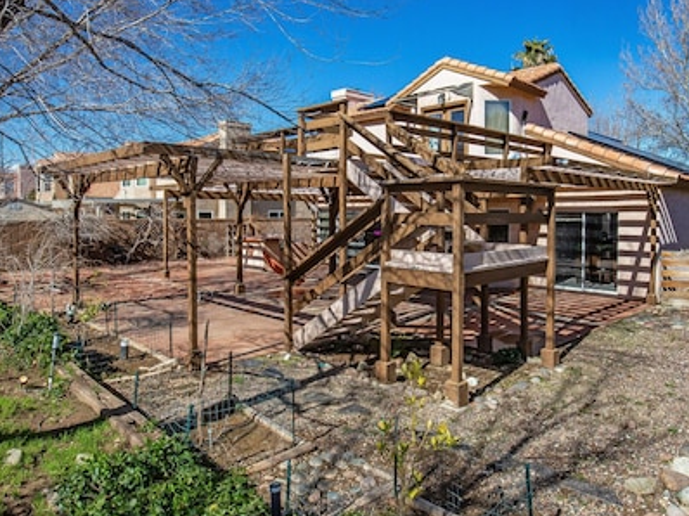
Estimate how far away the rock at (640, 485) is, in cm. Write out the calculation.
Endpoints: (624, 486), (656, 486)
Real size ≈ 24.3 cm
Size in pixels = 656 - 624 = 32 px
Focal length ≈ 530 px
Depth = focal length · real size / size in pixels = 530 · 24.3 / 32 = 402.5 cm
